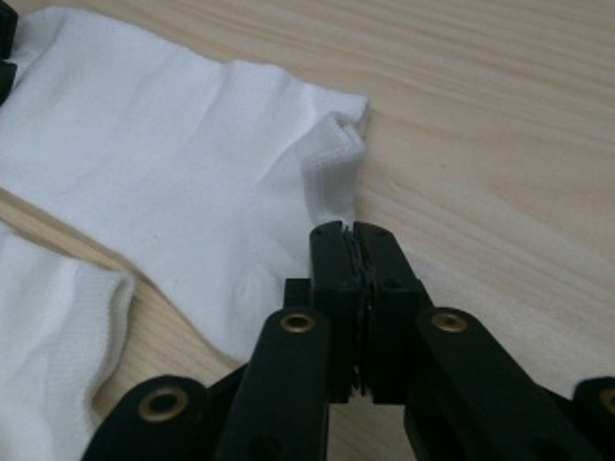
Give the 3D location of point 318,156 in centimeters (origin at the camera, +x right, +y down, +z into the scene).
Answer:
(0.3, -2.0, 11.5)

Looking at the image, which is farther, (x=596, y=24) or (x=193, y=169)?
(x=596, y=24)

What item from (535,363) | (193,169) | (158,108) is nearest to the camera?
(535,363)

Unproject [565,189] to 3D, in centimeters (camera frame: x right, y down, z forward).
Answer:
(8.1, -1.3, 12.9)

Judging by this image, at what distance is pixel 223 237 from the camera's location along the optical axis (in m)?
0.110

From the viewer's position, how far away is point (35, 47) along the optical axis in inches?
6.67

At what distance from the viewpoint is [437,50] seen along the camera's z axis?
0.160 metres

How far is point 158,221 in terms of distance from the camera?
0.118 meters

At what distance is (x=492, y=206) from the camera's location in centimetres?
12.8

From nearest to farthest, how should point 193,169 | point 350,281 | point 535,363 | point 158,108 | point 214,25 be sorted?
point 350,281 < point 535,363 < point 193,169 < point 158,108 < point 214,25

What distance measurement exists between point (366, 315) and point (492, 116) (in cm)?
10.2

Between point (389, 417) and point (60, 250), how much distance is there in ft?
0.364

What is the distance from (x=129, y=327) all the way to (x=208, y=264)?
3.5cm

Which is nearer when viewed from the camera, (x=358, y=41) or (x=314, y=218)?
(x=314, y=218)

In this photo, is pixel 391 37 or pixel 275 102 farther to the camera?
pixel 391 37

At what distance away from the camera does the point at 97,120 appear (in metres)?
0.149

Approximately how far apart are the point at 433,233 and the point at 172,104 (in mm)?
101

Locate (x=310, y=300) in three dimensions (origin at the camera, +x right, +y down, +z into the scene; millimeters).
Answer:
(1, 13, 80)

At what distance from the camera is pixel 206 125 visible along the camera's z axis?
0.140 metres

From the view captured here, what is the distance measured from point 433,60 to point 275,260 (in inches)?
4.22

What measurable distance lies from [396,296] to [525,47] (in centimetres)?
13.6

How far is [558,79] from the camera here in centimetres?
15.0

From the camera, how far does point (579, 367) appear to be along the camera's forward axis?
0.105m
